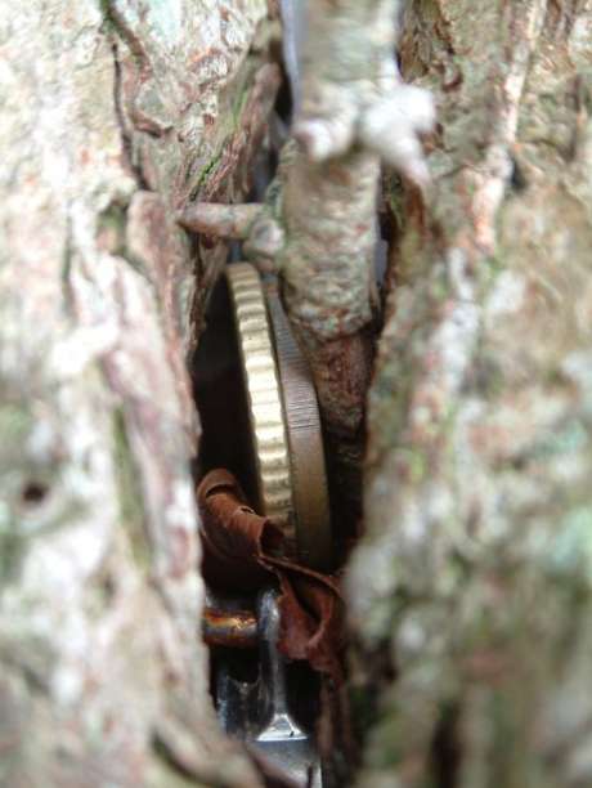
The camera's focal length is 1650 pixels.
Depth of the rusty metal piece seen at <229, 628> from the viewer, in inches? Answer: 5.2 in.
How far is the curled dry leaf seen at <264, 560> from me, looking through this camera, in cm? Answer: 13.1 cm.
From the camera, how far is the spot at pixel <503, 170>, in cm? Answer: 12.5 cm.
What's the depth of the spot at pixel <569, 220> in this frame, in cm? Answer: 12.2 cm.
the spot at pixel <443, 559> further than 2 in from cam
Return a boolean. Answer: True
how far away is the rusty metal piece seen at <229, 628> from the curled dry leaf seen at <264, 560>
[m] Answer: 0.006 m.
